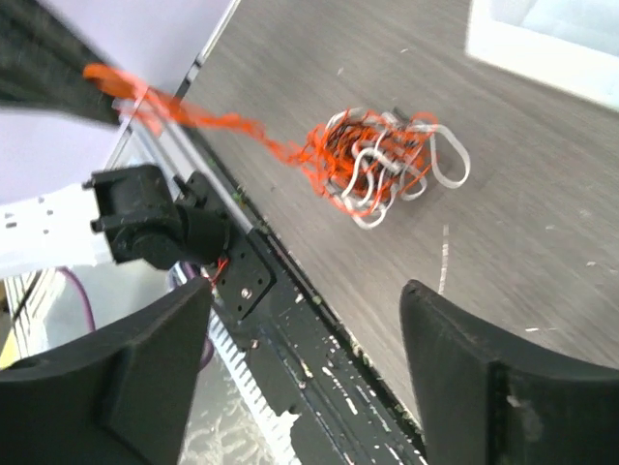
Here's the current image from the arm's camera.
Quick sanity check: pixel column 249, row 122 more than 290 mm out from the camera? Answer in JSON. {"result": true}
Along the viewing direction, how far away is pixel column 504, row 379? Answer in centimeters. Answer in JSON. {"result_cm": 7.0}
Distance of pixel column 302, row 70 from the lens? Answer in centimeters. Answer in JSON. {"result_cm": 46.0}
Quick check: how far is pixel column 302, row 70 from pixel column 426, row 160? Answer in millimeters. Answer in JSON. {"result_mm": 191}
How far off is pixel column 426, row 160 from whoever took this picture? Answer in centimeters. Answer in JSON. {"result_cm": 35.3}
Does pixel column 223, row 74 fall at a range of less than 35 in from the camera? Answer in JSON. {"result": true}
